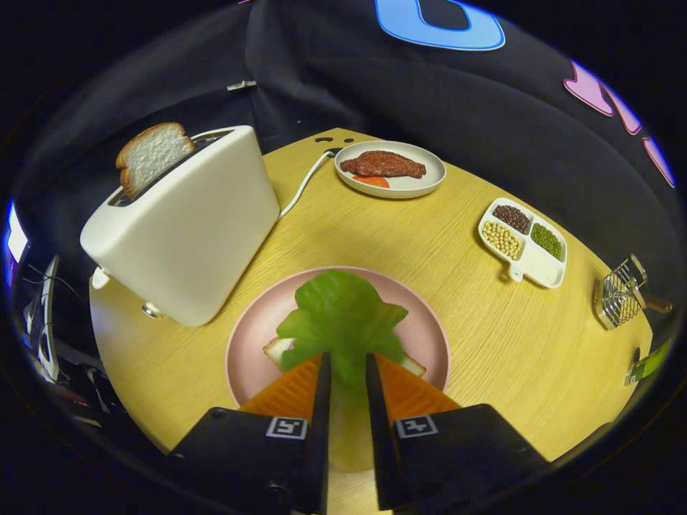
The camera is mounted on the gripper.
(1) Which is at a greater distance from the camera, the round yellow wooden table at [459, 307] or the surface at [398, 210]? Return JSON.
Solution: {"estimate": "surface at [398, 210]"}
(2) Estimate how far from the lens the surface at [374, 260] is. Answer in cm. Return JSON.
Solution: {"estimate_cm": 28.3}
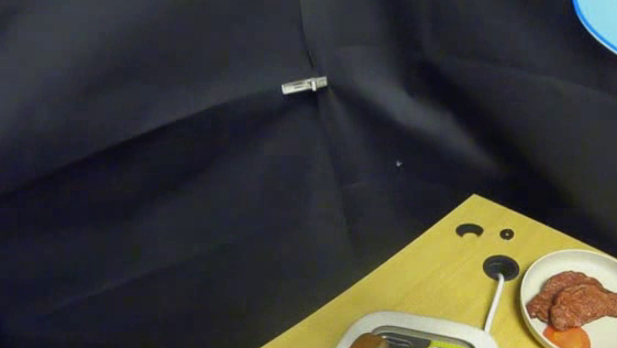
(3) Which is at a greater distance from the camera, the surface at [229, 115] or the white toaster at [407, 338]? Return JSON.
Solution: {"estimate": "surface at [229, 115]"}
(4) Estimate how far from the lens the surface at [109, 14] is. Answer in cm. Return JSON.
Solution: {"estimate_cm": 49.6}
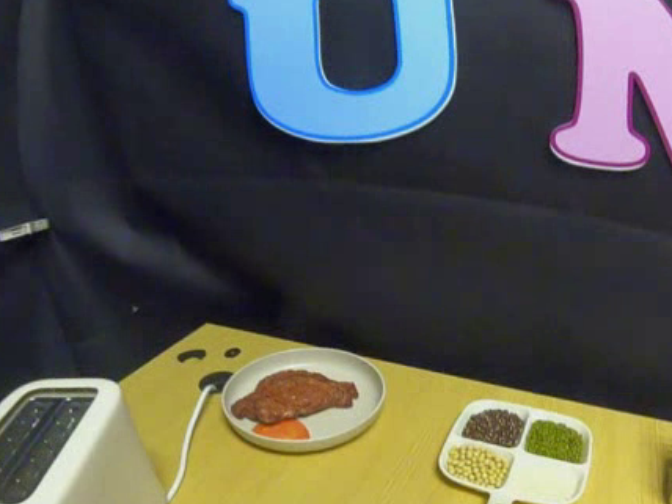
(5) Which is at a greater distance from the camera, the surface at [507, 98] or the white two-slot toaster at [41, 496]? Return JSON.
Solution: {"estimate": "surface at [507, 98]"}
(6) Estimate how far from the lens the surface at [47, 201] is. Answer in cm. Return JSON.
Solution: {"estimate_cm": 94.5}
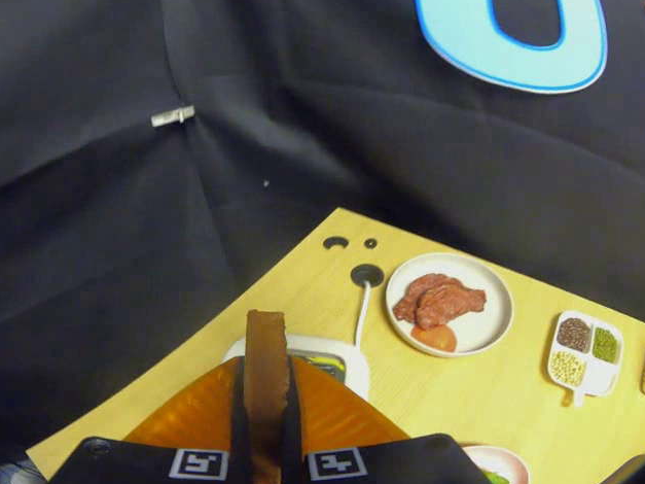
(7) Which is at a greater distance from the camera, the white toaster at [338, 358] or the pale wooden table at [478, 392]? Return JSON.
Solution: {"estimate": "pale wooden table"}
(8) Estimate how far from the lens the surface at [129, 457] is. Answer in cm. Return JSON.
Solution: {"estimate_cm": 5.6}
